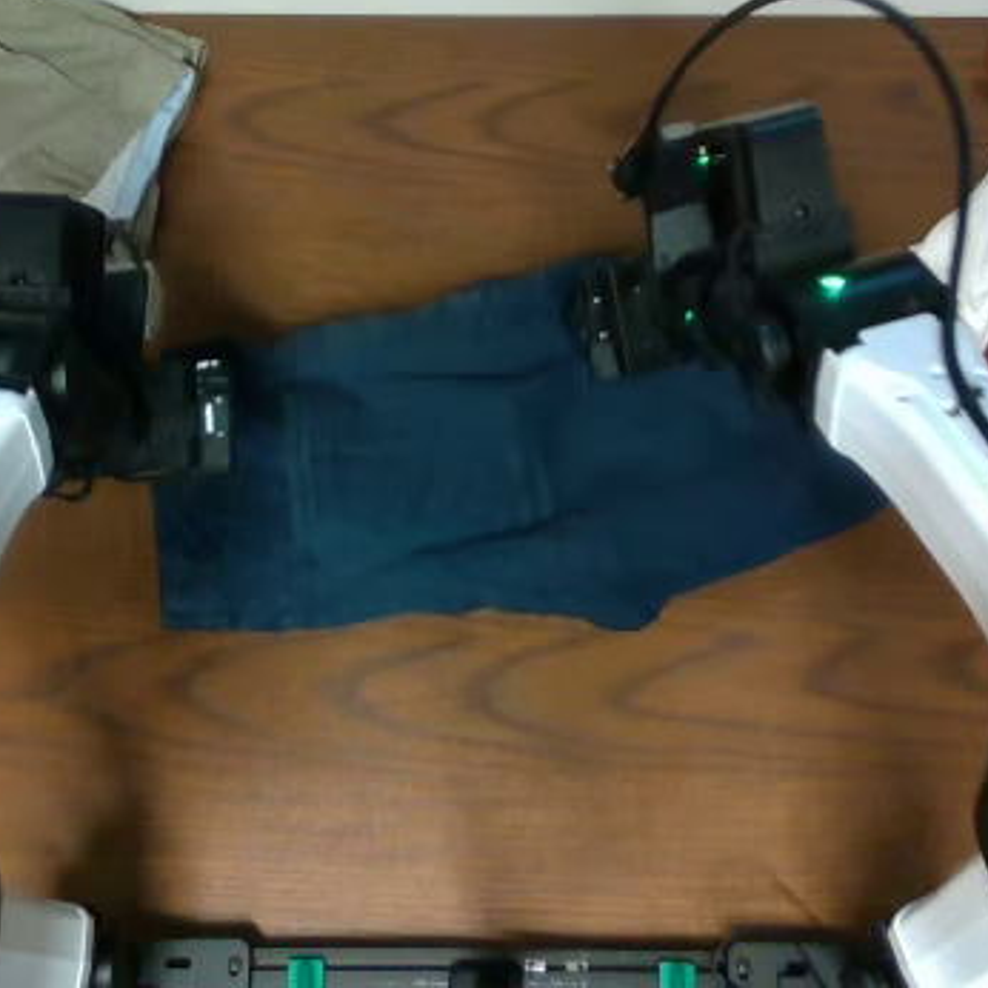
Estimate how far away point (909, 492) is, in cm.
54.4
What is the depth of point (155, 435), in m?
0.745
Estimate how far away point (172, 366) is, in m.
0.747
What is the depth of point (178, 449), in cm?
74.2
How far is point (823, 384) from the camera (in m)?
0.580
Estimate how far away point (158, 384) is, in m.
0.748
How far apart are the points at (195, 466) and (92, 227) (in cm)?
15.2
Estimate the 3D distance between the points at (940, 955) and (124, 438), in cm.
49.6
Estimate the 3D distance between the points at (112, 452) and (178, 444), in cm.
3.9
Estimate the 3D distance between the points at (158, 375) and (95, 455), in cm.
6.6
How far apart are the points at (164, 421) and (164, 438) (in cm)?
1.0
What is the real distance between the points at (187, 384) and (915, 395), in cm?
39.4
